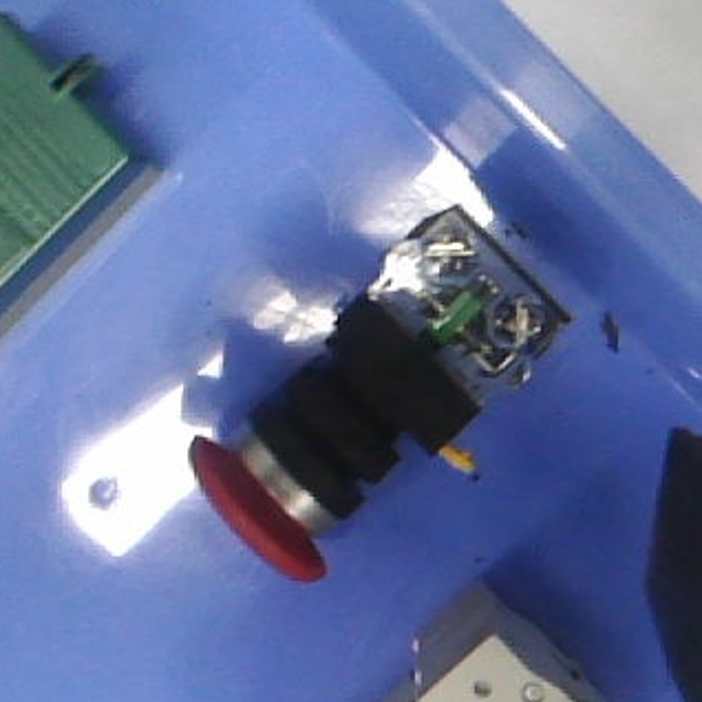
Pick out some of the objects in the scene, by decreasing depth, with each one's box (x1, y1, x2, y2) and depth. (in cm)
- green plastic part: [426, 289, 492, 344]; 21.7 cm
- small electric motor: [190, 208, 570, 581]; 21.7 cm

